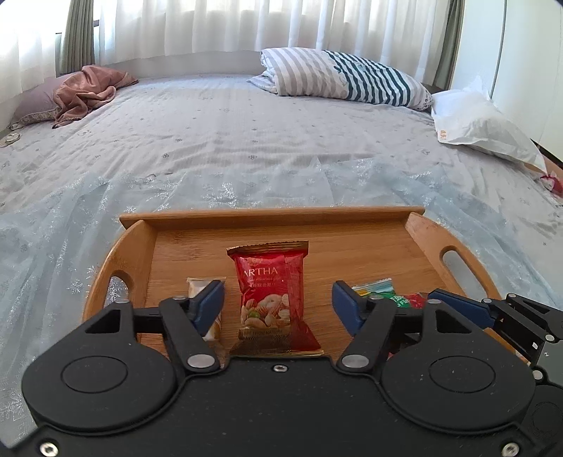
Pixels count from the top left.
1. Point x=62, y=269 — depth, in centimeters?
18.8
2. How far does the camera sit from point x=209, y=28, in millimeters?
1103
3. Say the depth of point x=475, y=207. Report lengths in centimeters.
34.7
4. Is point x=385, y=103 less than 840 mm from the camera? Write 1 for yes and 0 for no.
0
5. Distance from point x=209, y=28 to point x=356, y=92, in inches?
34.4
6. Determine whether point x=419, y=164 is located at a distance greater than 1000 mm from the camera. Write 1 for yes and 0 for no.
0
